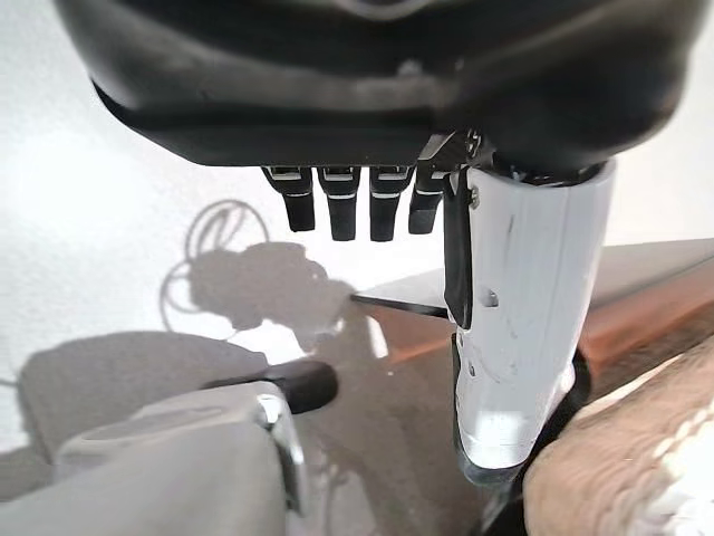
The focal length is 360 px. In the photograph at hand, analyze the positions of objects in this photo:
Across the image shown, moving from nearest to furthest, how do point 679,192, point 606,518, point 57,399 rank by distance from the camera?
point 606,518
point 57,399
point 679,192

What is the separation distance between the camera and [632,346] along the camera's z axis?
0.701ft

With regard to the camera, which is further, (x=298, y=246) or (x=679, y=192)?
(x=679, y=192)

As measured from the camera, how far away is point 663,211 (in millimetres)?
742

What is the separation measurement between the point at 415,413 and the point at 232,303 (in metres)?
0.30

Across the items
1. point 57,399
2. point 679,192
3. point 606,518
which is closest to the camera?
point 606,518

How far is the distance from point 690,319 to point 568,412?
0.13 m

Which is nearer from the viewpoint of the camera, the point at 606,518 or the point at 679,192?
the point at 606,518

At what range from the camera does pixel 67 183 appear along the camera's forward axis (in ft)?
1.49

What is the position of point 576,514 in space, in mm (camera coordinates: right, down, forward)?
(89, 107, 152)

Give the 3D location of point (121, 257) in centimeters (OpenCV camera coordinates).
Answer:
(-30.9, -0.6, 45.7)

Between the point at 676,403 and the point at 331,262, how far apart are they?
0.41 meters

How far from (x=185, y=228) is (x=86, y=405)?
0.24 metres

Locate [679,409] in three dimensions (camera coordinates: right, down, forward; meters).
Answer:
(0.155, 0.073, 0.177)

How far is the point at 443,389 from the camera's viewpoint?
1.793 feet

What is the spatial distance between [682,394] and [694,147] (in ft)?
2.93

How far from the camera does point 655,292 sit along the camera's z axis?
262 mm

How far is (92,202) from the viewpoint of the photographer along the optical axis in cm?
45.8

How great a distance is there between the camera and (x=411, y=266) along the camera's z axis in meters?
0.56

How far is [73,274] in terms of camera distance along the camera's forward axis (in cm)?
43.9

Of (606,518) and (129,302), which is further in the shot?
(129,302)

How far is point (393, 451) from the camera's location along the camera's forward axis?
1.679 ft

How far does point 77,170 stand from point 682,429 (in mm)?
620
